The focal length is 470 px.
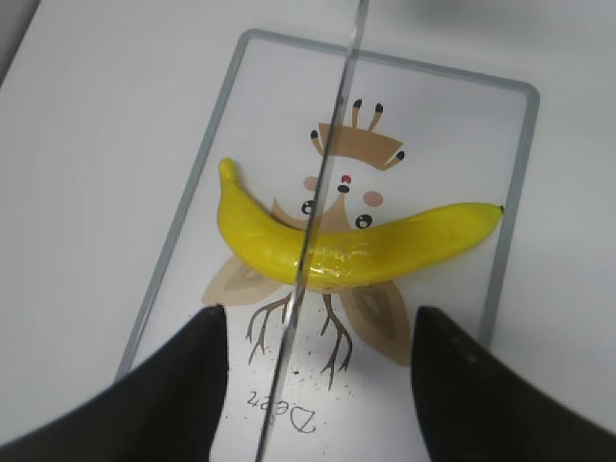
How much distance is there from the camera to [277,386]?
0.306m

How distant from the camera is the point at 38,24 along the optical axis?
392 mm

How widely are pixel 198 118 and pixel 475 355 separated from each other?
307 millimetres

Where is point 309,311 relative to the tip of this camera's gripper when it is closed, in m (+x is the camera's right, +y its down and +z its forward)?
(-0.004, 0.031, 0.194)

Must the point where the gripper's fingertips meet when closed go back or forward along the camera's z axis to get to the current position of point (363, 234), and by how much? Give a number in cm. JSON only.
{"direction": "forward", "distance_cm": 17.1}

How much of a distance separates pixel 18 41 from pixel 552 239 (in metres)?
0.440

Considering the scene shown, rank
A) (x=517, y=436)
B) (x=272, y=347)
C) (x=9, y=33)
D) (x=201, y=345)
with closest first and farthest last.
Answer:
(x=517, y=436)
(x=201, y=345)
(x=272, y=347)
(x=9, y=33)

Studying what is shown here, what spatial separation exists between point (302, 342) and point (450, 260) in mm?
112

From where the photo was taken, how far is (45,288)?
1.120ft

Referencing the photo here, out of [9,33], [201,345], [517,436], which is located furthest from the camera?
[9,33]

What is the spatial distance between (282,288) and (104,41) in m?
0.247

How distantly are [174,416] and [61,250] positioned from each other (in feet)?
1.015

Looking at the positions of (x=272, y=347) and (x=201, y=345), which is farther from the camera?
(x=272, y=347)

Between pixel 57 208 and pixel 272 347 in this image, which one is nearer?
pixel 272 347

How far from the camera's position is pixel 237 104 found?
0.353 meters

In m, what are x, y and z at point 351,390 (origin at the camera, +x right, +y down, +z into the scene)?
(0.025, 0.110, 0.301)

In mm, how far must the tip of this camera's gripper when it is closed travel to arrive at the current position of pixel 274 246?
177

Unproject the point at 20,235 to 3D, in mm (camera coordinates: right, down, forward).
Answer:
(-215, 14, 353)

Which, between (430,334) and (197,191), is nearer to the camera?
(430,334)

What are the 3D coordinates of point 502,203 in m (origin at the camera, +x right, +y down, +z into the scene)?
(0.128, -0.009, 0.318)

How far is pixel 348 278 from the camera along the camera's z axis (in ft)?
0.940

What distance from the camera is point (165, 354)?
0.092 meters

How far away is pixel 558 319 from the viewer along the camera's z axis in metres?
0.303

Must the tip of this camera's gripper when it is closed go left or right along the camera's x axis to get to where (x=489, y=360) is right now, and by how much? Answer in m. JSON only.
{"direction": "right", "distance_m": 0.032}

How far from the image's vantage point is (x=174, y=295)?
326 mm

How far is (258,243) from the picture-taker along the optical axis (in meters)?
0.297
